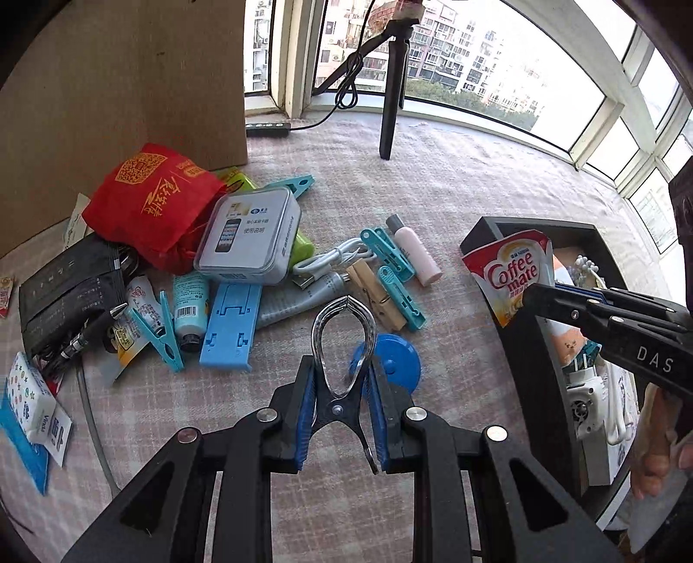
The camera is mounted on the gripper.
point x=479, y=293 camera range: 0.229 meters.
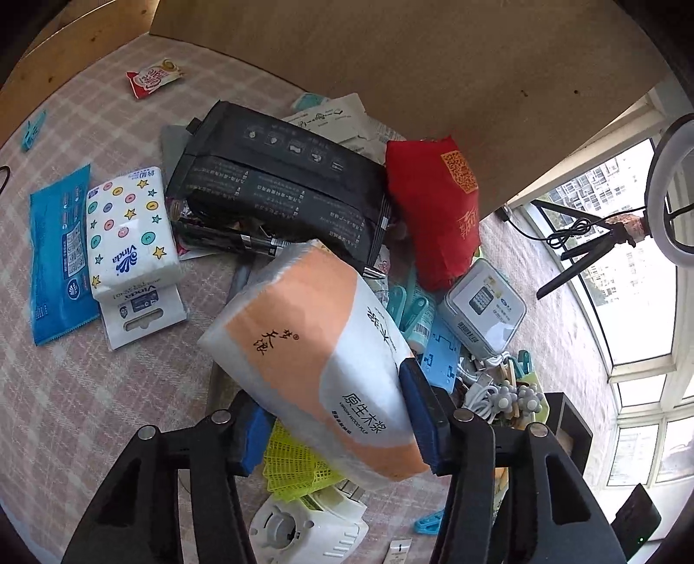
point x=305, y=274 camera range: 0.086 meters.
